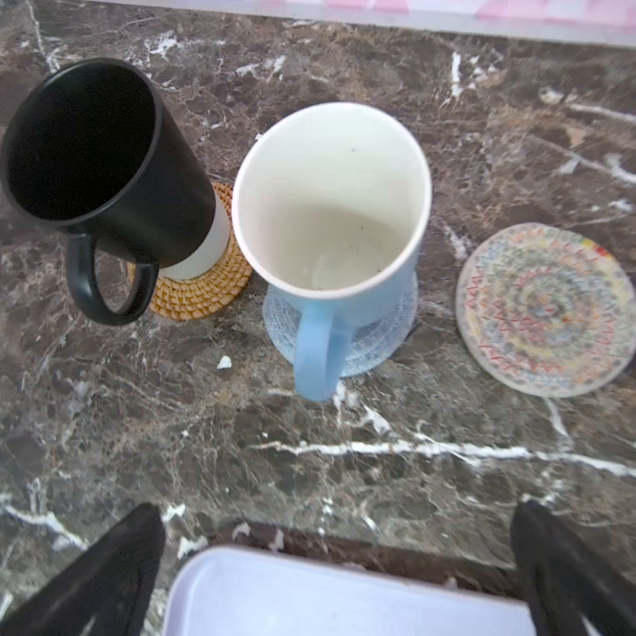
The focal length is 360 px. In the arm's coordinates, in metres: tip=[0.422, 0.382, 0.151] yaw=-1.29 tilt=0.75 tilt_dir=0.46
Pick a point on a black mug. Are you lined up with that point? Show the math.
Black mug: pixel (94, 165)
Where the gripper would land if lowered straight down: (365, 464)
Gap right in the picture ~ -0.159 m
Gap up in the picture ~ 0.169 m
Picture right, in the arm's axes = (cos(yaw), sin(yaw)) = (cos(-1.29), sin(-1.29)) = (0.277, -0.961)
Picture up, in the arm's axes = (-sin(yaw), cos(yaw)) = (0.961, 0.277)
Move = gap right * picture right + gap up * picture up = -0.159 * (0.277, -0.961) + 0.169 * (0.961, 0.277) = (0.118, 0.200) m
New position = tip + move = (0.422, 0.382) + (0.118, 0.200) = (0.540, 0.582) m
Distance to move = sqrt(0.118**2 + 0.200**2) = 0.232 m
Lined up (within 0.02 m)? 0.232 >= 0.02, so no
